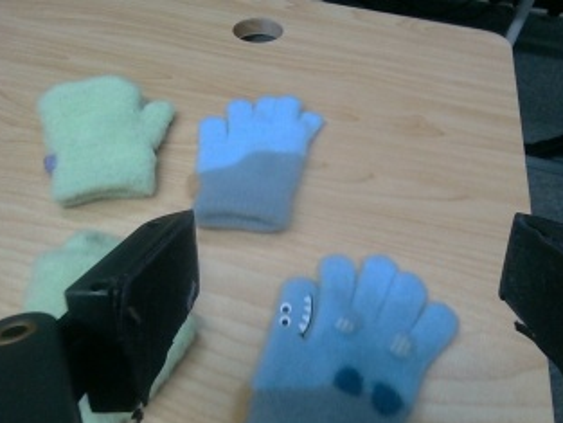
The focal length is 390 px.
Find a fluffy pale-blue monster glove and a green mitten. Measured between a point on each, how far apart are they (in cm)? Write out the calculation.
Fluffy pale-blue monster glove: pixel (254, 143), depth ≈ 26.9 cm
Green mitten: pixel (105, 128), depth ≈ 25.7 cm
Difference in the image plane ≈ 9.7 cm
Depth difference = 26.9 − 25.7 = 1.2 cm
Straight-line distance = √(difference in the image plane² + depth difference²) = √(9.7² + 1.2²) = 9.8 cm
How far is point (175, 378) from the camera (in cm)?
18.3
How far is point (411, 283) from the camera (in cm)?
21.2
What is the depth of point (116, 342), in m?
0.063
